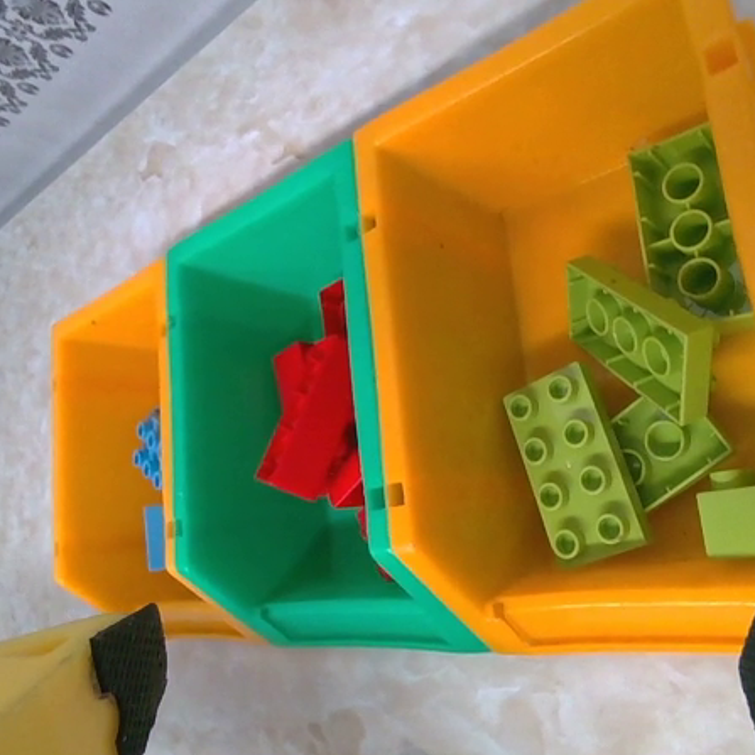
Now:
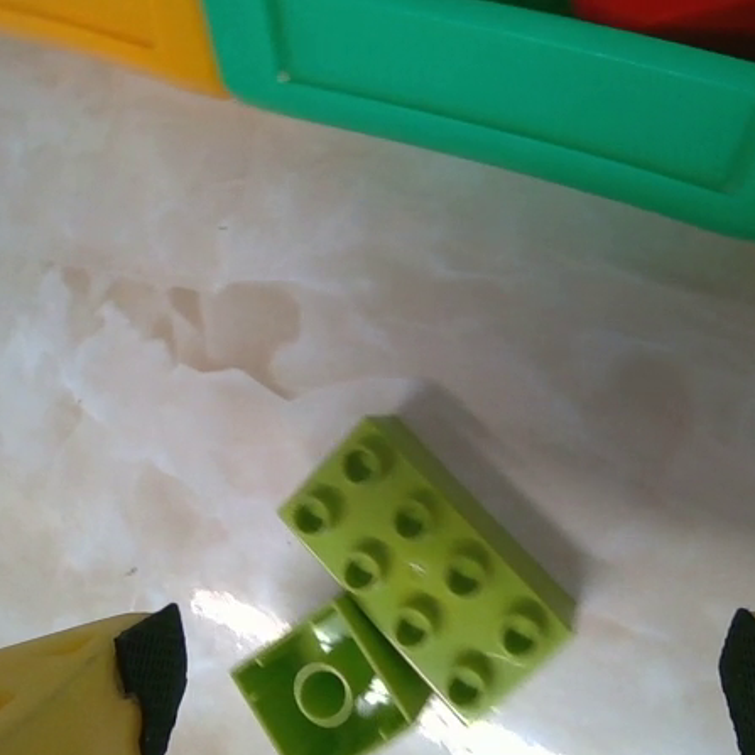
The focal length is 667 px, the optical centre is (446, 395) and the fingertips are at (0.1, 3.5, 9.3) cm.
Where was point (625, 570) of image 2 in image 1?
out of view
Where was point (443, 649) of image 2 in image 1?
out of view
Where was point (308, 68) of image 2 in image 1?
[294, 633]
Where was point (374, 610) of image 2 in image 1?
out of view
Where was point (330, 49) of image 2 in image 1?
[296, 627]
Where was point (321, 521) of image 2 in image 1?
out of view
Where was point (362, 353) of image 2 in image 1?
[394, 735]
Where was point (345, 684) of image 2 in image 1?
out of view
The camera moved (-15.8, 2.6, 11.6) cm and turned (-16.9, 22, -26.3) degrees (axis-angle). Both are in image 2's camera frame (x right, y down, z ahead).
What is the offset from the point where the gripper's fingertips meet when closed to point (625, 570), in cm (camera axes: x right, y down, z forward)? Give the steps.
In image 1: out of view, so can't triangulate
Estimated depth ≈ 15.0 cm
Right of the camera = (x - centre x) * depth / focal length = (625 - 446) * 15.0 / 667 = 4.0 cm
Down from the camera = (y - centre y) * depth / focal length = (570 - 395) * 15.0 / 667 = 3.9 cm
Offset = (right, down, depth) - fingertips = (4.0, 3.9, 15.0) - (0.1, 3.5, 9.3) = (3.9, 0.4, 5.7) cm
Between the fingers? no
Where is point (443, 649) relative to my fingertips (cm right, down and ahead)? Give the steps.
In image 1: out of view, so can't triangulate
Estimated depth ≈ 14.0 cm
Right of the camera = (x - centre x) * depth / focal length = (443 - 446) * 14.0 / 667 = -0.1 cm
Down from the camera = (y - centre y) * depth / focal length = (649 - 395) * 14.0 / 667 = 5.3 cm
Offset = (right, down, depth) - fingertips = (-0.1, 5.3, 14.0) - (0.1, 3.5, 9.3) = (-0.2, 1.8, 4.7) cm
Between the fingers? no
